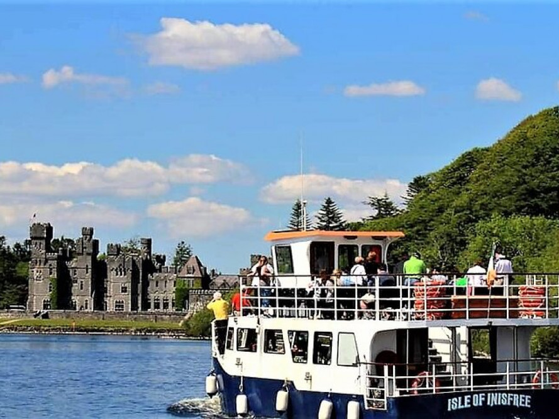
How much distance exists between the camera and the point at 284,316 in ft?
108

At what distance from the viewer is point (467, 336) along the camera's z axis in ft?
99.2

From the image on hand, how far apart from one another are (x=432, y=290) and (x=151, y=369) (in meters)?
44.4

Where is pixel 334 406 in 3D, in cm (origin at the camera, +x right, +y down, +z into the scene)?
(120, 426, 2942)

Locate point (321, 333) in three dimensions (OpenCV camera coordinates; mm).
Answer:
(942, 2812, 30825)

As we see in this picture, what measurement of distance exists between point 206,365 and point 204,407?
33489 millimetres

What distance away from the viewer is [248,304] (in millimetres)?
35190

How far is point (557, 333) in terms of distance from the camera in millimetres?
71762

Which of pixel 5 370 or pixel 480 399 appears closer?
pixel 480 399

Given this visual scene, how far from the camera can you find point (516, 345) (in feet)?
100

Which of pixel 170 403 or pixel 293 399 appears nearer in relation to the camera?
pixel 293 399

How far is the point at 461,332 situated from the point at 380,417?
3.90 metres

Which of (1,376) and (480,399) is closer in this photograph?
(480,399)

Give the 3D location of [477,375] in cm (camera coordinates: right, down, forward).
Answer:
(414, 347, 2838)

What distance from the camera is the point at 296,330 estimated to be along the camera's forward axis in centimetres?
3172

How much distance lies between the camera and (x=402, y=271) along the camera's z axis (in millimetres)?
35114

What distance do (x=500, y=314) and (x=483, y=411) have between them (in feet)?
8.98

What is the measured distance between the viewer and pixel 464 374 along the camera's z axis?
28768 millimetres

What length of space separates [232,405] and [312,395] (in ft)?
14.6

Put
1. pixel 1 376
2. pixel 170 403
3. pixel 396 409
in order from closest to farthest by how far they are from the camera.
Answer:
pixel 396 409 < pixel 170 403 < pixel 1 376

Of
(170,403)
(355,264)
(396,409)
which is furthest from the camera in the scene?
(170,403)

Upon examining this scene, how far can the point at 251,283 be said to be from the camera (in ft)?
114

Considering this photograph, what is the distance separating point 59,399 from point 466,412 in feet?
84.6
